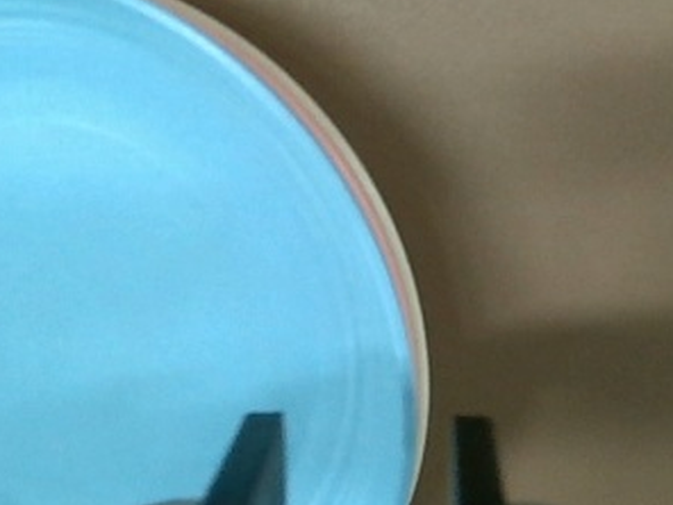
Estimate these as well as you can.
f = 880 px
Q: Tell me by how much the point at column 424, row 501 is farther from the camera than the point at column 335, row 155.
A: 57 mm
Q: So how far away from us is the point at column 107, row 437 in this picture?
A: 252 mm
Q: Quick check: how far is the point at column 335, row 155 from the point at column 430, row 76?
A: 41 mm
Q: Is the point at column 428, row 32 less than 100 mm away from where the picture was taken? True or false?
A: false
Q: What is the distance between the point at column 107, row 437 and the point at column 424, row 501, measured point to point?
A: 87 mm
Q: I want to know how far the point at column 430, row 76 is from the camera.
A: 214 mm
